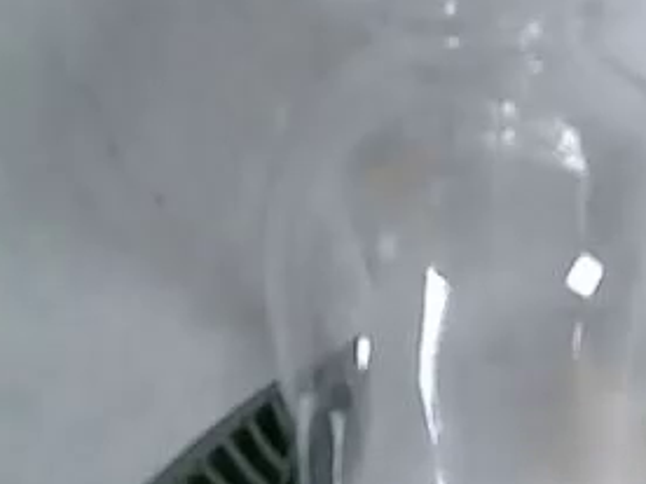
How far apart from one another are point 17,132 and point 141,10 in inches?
0.82

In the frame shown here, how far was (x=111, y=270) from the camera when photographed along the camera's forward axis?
0.446ft

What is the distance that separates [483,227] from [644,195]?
22 millimetres

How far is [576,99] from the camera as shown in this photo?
0.433 ft

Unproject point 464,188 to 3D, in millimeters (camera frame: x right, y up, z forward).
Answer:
(18, 7, 132)

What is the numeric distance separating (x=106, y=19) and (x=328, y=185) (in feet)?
0.108

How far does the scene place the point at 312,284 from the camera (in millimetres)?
138

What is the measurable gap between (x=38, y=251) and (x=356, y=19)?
4.8 cm

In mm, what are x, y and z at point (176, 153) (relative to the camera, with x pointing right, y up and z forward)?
(-17, 11, 132)

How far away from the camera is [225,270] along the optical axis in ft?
0.443

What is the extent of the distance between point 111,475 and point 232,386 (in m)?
0.020

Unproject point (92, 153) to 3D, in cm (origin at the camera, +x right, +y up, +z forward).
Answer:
(-2.7, 1.1, 13.3)

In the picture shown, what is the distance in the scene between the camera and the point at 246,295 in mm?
135

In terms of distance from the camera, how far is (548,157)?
13.2cm

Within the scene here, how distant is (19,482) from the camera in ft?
0.468

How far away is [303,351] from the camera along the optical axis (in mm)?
138

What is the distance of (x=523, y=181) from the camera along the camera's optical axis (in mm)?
132
